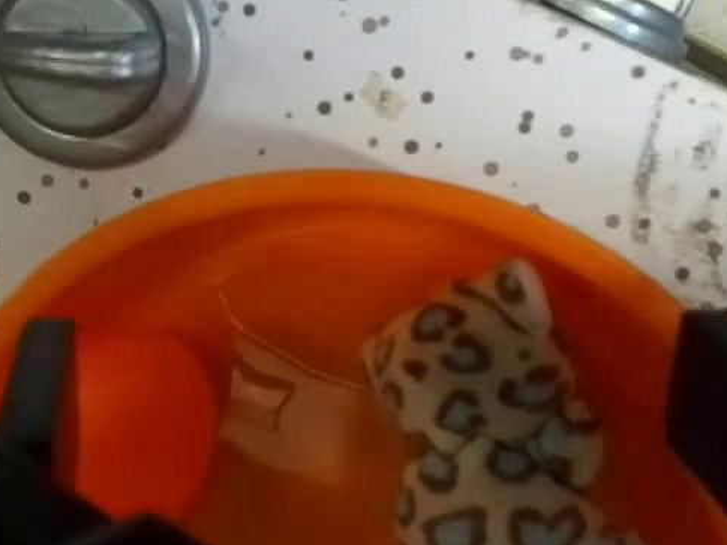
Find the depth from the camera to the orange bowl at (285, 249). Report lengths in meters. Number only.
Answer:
0.224
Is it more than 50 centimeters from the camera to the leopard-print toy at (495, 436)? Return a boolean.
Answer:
False
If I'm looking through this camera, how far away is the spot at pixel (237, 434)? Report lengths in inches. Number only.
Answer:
9.7
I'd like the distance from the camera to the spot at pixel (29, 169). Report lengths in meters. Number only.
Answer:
0.245
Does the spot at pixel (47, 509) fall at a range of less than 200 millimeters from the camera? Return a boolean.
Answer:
True
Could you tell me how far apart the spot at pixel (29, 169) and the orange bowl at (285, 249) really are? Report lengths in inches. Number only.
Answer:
2.6
